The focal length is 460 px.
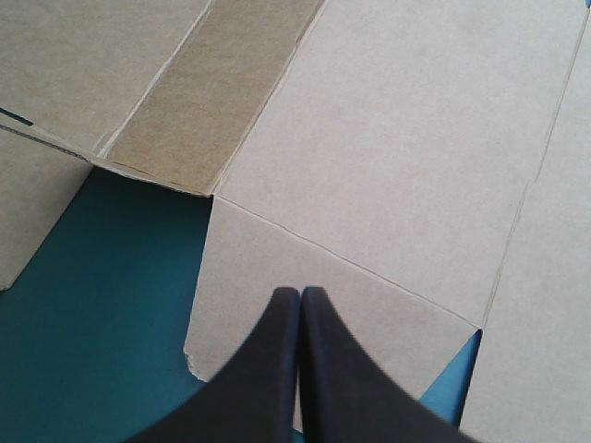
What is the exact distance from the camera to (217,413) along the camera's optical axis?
6.6 cm

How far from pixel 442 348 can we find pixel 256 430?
0.796 feet

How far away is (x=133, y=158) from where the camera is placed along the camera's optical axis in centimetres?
31.9

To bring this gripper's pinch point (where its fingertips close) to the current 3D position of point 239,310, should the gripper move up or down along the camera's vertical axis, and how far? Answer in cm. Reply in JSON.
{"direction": "down", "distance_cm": 3.7}

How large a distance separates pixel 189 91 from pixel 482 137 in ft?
0.71

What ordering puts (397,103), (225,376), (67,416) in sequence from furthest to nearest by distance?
(397,103) > (67,416) > (225,376)

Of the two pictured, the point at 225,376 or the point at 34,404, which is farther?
the point at 34,404

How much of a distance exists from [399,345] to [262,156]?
15.4 cm

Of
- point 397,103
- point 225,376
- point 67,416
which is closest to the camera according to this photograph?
point 225,376

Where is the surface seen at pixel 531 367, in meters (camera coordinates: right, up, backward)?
(0.140, -0.100, -0.273)

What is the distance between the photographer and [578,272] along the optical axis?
0.962ft

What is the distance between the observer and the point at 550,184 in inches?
12.39

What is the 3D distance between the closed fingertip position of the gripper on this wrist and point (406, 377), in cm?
17.7

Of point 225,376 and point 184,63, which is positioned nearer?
point 225,376

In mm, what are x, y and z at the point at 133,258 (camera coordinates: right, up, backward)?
(-104, -38, -295)

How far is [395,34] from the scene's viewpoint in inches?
14.25

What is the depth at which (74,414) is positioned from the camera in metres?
0.26

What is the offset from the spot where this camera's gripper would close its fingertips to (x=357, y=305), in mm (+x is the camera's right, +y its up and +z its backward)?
(38, -34, -163)

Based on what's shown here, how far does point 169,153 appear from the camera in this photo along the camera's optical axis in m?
0.32

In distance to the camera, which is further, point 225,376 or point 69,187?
point 69,187

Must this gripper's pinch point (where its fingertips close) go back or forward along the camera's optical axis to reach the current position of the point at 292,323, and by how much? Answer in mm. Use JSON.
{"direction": "back", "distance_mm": 25}

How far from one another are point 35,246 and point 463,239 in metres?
0.28

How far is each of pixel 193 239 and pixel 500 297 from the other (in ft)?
0.65

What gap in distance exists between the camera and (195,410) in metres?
0.07

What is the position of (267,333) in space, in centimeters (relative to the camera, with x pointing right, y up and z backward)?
(-0.6, -2.7, -9.2)

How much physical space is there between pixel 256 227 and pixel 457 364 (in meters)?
0.15

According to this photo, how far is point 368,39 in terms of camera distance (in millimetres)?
361
